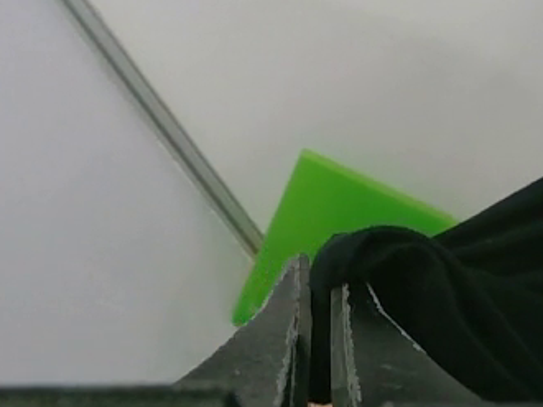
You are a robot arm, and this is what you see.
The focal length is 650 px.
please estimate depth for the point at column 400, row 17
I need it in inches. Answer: 32.6 inches
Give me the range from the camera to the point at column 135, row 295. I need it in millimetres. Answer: 695 millimetres
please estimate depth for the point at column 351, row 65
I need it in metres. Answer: 0.861 metres
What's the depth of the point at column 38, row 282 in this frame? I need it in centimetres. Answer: 60.7 centimetres
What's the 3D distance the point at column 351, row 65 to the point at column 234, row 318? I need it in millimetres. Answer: 369 millimetres
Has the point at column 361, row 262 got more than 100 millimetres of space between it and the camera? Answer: Yep
